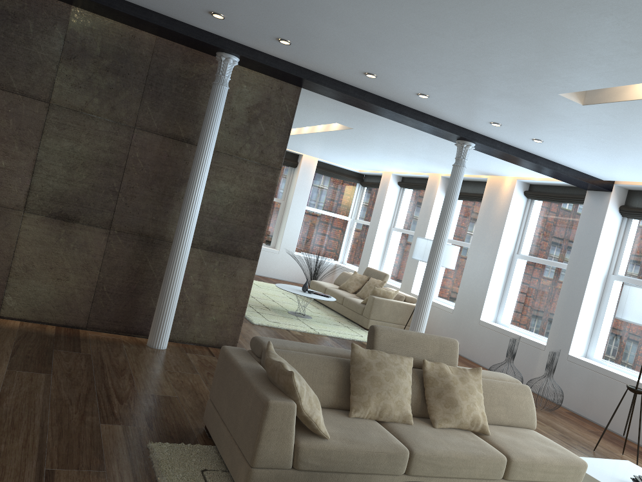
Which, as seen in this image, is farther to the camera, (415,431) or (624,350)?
(624,350)

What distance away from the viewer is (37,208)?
521cm

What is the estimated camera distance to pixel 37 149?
16.9ft

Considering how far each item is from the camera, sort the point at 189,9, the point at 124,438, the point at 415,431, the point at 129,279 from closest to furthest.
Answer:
1. the point at 124,438
2. the point at 415,431
3. the point at 189,9
4. the point at 129,279

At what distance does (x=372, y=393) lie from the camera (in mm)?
3766

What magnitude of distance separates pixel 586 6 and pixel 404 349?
8.11 ft

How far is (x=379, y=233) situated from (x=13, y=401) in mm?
9782

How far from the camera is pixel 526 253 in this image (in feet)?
30.0

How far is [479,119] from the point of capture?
232 inches

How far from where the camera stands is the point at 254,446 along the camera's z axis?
305 cm

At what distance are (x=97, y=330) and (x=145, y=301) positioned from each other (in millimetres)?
529

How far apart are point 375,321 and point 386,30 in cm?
616

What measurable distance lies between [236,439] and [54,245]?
3.04 m

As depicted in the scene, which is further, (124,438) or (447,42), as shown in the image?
(447,42)

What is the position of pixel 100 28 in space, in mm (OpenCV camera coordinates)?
(-2017, -1944, 5222)

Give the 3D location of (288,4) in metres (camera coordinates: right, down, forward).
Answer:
(-0.23, -1.66, 4.03)

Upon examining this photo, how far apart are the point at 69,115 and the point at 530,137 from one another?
4636 millimetres

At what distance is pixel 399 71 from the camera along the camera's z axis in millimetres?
4950

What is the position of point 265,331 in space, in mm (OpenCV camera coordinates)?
(-733, 1186, 7513)

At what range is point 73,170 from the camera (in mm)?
5288

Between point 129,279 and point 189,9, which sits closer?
point 189,9

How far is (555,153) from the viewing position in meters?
6.57

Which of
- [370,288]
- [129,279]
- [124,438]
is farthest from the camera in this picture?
[370,288]
